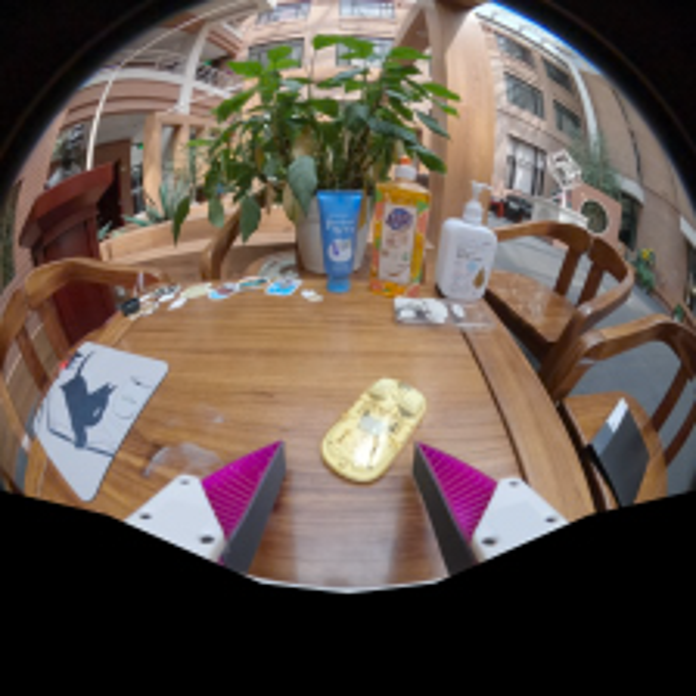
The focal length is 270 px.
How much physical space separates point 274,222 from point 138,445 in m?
1.78

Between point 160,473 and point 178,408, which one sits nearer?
point 160,473

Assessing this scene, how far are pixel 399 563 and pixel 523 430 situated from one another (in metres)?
0.17

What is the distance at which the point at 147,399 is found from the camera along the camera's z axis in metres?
0.23

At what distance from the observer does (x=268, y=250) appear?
1.40 m

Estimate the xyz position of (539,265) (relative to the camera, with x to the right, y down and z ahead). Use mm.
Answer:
(2265, -967, 2529)

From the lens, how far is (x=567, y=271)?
0.93m

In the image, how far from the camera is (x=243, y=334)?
1.090 ft

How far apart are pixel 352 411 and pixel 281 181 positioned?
2.247 ft

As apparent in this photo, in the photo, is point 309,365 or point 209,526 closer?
point 209,526

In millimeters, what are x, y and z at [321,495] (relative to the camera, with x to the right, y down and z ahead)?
(-20, 108, 177)

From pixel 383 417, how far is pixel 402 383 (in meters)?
0.05

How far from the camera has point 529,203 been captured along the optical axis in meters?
4.36

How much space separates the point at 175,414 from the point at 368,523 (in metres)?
0.20

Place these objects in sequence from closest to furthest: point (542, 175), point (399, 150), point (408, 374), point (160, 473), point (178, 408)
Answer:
point (160, 473), point (178, 408), point (408, 374), point (399, 150), point (542, 175)

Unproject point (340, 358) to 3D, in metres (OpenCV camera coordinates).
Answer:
(-0.009, 0.013, 0.300)

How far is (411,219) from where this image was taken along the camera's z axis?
343mm

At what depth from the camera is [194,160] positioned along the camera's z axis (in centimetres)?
375.6

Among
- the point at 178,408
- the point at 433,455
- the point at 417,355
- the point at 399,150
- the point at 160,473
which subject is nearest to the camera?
the point at 433,455

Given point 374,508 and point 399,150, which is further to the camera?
point 399,150

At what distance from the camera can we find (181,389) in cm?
24.9

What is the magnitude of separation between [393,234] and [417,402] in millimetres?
245

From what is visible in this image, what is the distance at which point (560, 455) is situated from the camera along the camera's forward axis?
0.19m
